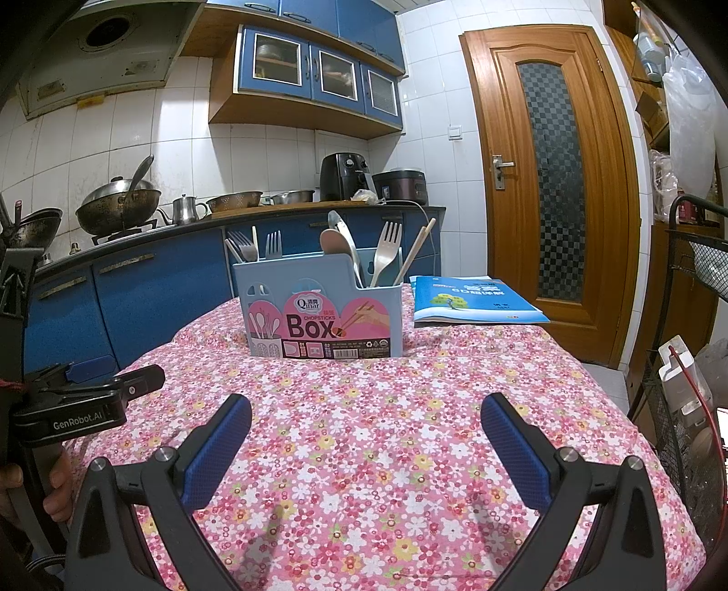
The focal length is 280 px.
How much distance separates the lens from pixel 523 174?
3.505ft

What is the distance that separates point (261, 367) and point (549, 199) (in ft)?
4.63

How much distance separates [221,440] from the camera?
0.08m

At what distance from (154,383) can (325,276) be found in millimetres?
186

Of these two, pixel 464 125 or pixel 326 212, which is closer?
pixel 326 212

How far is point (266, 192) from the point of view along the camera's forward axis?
1238 mm

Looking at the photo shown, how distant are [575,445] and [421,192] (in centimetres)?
152.1

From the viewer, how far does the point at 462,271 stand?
61.72 inches

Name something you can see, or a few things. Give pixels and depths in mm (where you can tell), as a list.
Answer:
- blue book [473, 300]: 429 mm
- wooden door [550, 182]: 1018 mm
- wire rack [666, 432]

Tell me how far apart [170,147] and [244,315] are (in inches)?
43.98

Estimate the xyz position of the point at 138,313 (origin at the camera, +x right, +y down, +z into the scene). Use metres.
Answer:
(-0.555, -0.008, 0.517)

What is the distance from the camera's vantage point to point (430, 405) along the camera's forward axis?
206mm

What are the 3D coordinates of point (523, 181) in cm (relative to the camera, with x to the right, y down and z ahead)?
(76.9, -65.6, 108.1)

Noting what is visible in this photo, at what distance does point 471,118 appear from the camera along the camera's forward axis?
46.95 inches

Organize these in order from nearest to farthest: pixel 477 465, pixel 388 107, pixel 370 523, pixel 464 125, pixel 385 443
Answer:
pixel 370 523 < pixel 477 465 < pixel 385 443 < pixel 464 125 < pixel 388 107

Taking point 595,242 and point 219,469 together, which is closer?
point 219,469

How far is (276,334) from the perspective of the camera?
305mm

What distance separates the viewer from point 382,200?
1116mm
